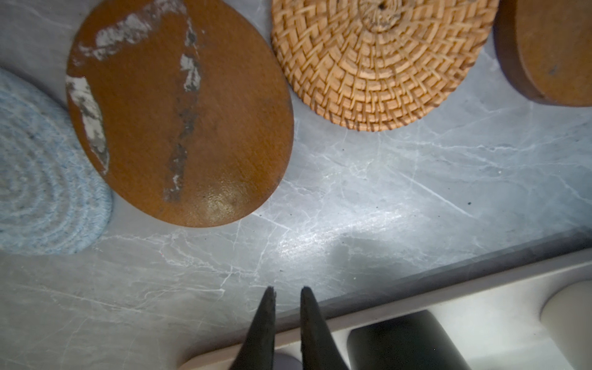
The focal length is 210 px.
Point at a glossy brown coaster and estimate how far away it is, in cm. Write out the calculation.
Position in the image: (179, 103)
Edge pixels: (70, 113), (292, 113)
Apparent span = 292 - 70 = 222 px
True span ≈ 10.7 cm
Depth = focal length × true span / apparent span = 210 × 10.7 / 222 = 10.1 cm
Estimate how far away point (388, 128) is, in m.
0.11
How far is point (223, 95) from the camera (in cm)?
10.0
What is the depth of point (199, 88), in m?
0.10
